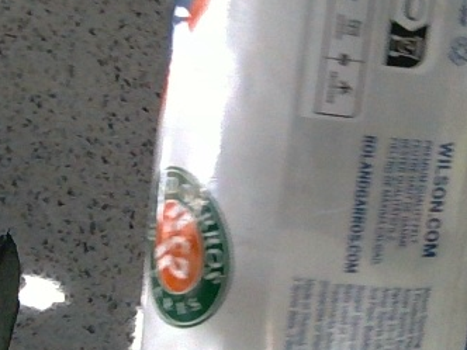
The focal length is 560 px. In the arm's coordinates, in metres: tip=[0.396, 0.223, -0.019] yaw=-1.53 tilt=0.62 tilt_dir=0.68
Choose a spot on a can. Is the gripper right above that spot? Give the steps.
Can: pixel (352, 135)
Where the gripper would land: (241, 254)
Error right in the picture ≈ 0.021 m
Error up in the picture ≈ 0.022 m
Picture right, in the arm's axes = (cos(yaw), sin(yaw)) = (cos(-1.53), sin(-1.53)) = (0.041, -0.999)
Picture up, in the arm's axes = (-sin(yaw), cos(yaw)) = (0.999, 0.041)
Move = error right * picture right + error up * picture up = 0.021 * (0.041, -0.999) + 0.022 * (0.999, 0.041) = (0.023, -0.020) m
New position = tip + move = (0.396, 0.223) + (0.023, -0.020) = (0.419, 0.203) m
Length of the move = sqrt(0.023^2 + (-0.020)^2) = 0.030 m
Lined up (within 0.02 m)? 0.030 >= 0.02, so no
